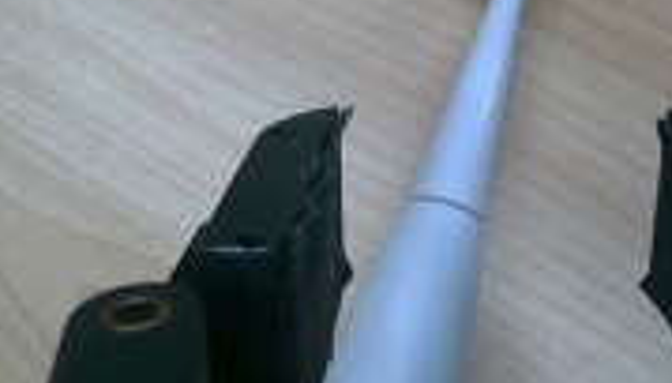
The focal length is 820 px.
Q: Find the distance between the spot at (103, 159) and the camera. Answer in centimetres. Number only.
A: 18.2
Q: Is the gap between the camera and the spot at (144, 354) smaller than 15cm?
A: Yes.
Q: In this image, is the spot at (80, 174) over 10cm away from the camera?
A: Yes.
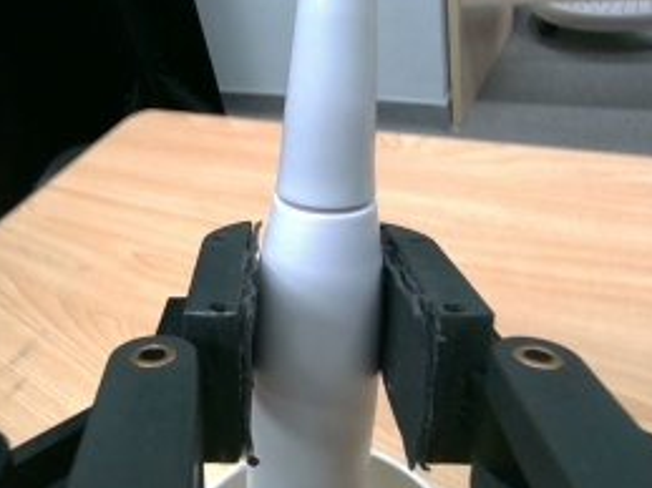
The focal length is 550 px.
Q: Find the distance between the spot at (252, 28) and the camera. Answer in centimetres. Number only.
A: 151.4
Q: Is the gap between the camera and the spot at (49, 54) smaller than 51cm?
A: No.
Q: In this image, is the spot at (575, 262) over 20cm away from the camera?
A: Yes.
